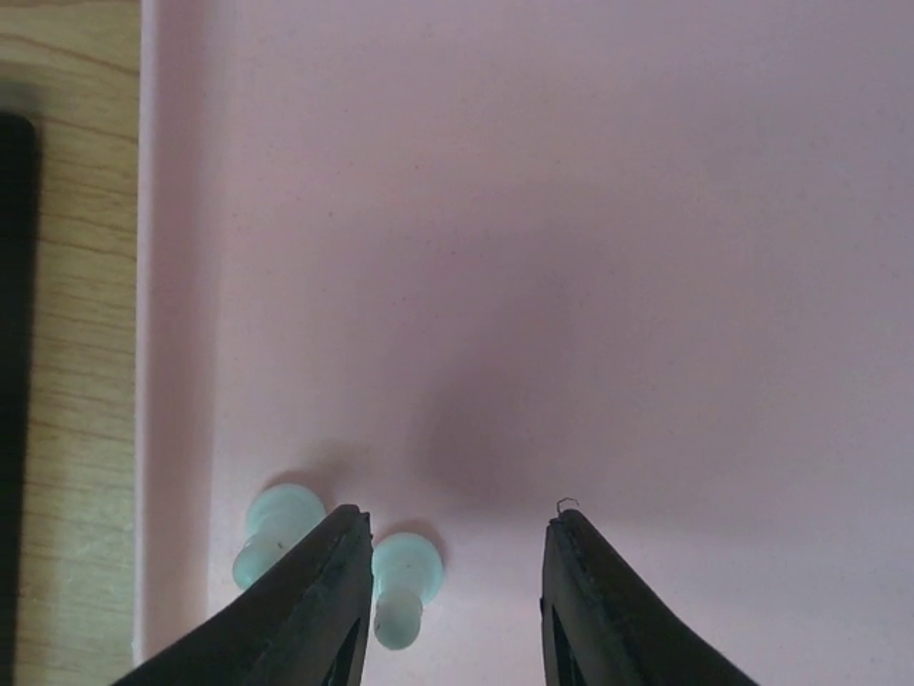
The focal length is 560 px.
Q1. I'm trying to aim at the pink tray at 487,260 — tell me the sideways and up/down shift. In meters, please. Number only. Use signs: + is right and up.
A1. [+0.004, +0.038]

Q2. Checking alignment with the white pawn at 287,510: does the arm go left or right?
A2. left

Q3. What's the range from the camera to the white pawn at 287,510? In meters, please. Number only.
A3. 0.110

